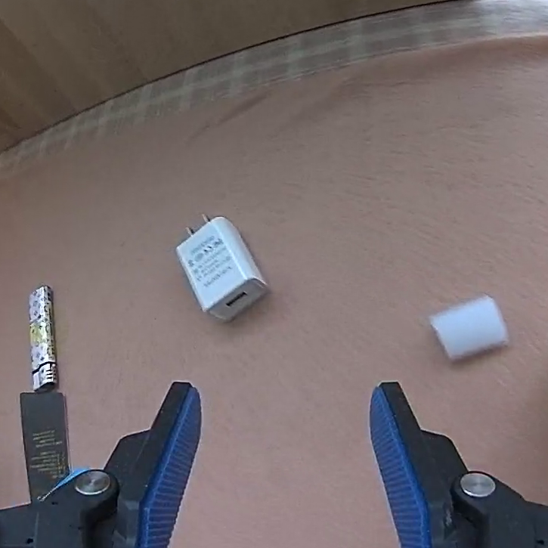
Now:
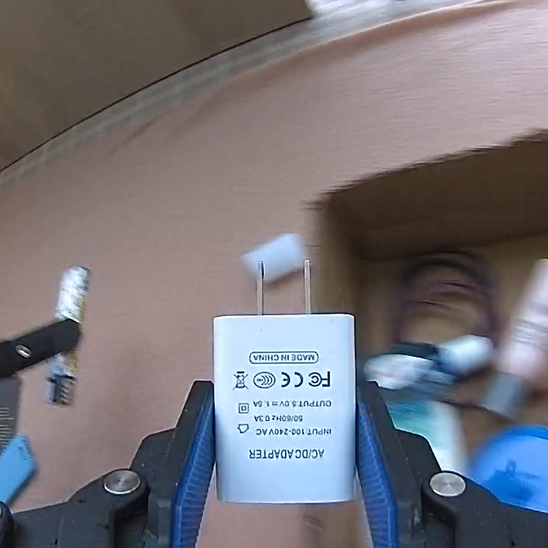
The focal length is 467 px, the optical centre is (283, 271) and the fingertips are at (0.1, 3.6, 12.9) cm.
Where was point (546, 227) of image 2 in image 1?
out of view
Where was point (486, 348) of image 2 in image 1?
out of view
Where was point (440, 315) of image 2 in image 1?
out of view
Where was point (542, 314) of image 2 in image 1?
out of view
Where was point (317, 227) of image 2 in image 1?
out of view
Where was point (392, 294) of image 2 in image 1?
out of view
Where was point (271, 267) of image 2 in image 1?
[463, 338]
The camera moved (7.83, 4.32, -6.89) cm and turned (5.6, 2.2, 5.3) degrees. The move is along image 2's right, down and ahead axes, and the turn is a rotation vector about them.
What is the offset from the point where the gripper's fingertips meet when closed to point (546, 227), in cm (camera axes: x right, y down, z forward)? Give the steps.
Match in image 1: out of view, so can't triangulate
Estimated depth ≈ 19.6 cm
Right of the camera ≈ 12.5 cm
Down from the camera ≈ -2.1 cm
Offset = (right, down, depth) - fingertips = (12.5, -2.1, 19.6) - (0.1, 3.6, 12.9) = (12.4, -5.7, 6.7) cm
If I closed now, would that point be between the fingertips? no
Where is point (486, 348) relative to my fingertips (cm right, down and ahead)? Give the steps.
Match in image 1: out of view, so can't triangulate
Estimated depth ≈ 18.1 cm
Right of the camera ≈ 8.5 cm
Down from the camera ≈ 3.2 cm
Offset = (right, down, depth) - fingertips = (8.5, 3.2, 18.1) - (0.1, 3.6, 12.9) = (8.4, -0.4, 5.2) cm
If I closed now, would that point be between the fingertips? no
